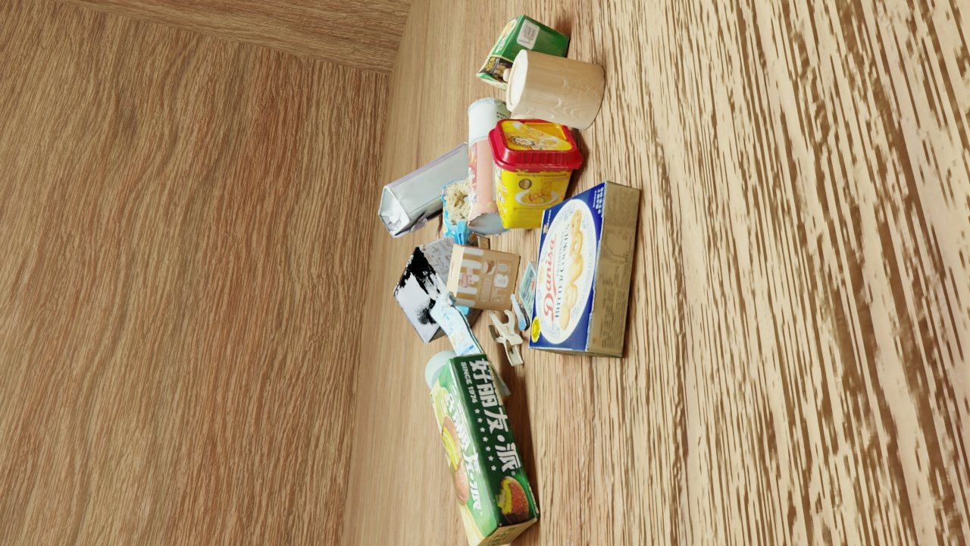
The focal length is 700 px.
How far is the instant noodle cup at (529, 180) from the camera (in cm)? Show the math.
Opposite edges: (535, 118), (535, 228)
True size ≈ 14.8 cm
Size in the image = 228 - 118 = 110 px
Distance from the camera = focal length · true size / size in the image = 700 · 14.8 / 110 = 94.2 cm
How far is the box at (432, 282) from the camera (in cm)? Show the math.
Opposite edges: (415, 247), (445, 334)
True size ≈ 17.2 cm
Size in the image = √((445 - 415)² + (334 - 247)²) = 92 px
Distance from the camera = focal length · true size / size in the image = 700 · 17.2 / 92 = 130.9 cm
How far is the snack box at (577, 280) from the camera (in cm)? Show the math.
Opposite edges: (600, 182), (581, 354)
True size ≈ 19.8 cm
Size in the image = √((600 - 581)² + (354 - 182)²) = 173 px
Distance from the camera = focal length · true size / size in the image = 700 · 19.8 / 173 = 80.1 cm
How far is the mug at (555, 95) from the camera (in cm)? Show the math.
Opposite edges: (507, 81), (602, 100)
True size ≈ 12.7 cm
Size in the image = √((602 - 507)² + (100 - 81)²) = 97 px
Distance from the camera = focal length · true size / size in the image = 700 · 12.7 / 97 = 91.6 cm
